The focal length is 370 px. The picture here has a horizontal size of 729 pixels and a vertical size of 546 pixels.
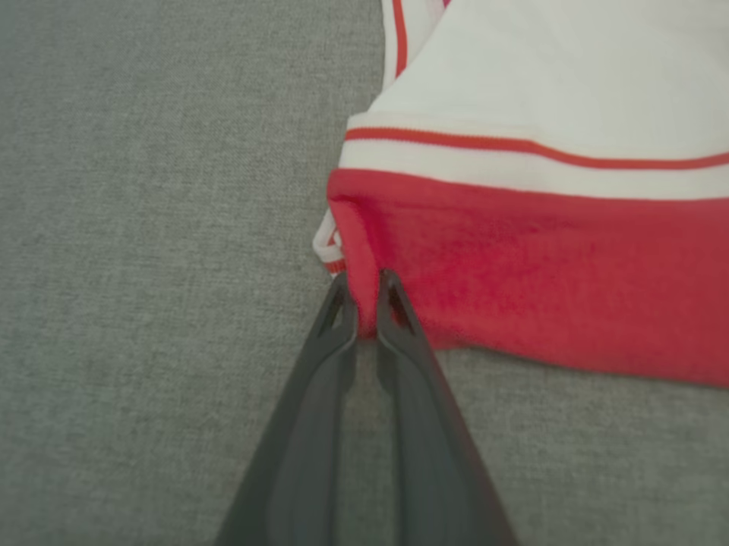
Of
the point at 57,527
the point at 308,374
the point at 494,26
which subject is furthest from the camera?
the point at 494,26

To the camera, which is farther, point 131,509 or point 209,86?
point 209,86

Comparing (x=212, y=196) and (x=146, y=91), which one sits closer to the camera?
(x=212, y=196)

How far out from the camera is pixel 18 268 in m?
0.114

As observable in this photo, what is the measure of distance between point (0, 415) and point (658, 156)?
20.2 cm

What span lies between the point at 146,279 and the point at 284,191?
0.049 m

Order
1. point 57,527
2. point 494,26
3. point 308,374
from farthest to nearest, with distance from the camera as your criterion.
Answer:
point 494,26 > point 57,527 > point 308,374

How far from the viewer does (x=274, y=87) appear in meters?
0.131

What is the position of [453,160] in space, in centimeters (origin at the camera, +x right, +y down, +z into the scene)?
(2.5, -3.2, 10.3)

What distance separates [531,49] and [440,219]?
0.074m

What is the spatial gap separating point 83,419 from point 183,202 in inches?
2.69

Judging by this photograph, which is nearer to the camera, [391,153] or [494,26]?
[391,153]

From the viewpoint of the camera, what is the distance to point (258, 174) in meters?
0.118

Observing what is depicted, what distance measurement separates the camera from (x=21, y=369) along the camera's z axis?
10.3 cm

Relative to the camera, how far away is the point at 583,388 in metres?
0.092

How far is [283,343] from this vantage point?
3.92 inches

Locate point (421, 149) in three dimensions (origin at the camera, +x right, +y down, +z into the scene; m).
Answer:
(0.016, -0.035, 0.105)

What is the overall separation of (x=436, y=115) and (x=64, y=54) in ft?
0.559

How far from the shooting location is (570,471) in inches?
3.41

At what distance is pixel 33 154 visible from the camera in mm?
133

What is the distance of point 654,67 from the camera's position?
0.378 ft

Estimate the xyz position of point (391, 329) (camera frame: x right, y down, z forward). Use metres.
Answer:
(0.006, 0.012, 0.079)

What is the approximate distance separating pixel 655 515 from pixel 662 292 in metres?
0.051
